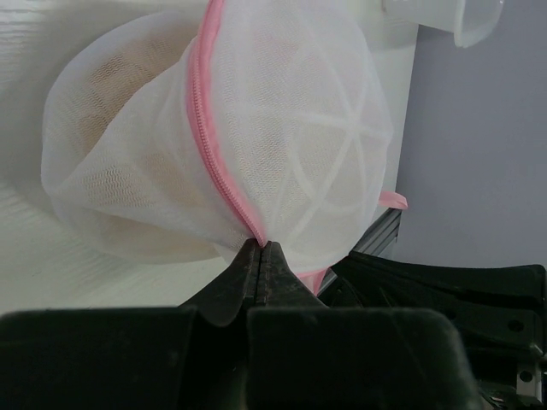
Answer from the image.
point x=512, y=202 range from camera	0.603 m
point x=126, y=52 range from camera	0.183 m
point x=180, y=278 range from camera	0.279 m
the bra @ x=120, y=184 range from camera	0.145 m
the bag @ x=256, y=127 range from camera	0.137 m
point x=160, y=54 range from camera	0.195 m
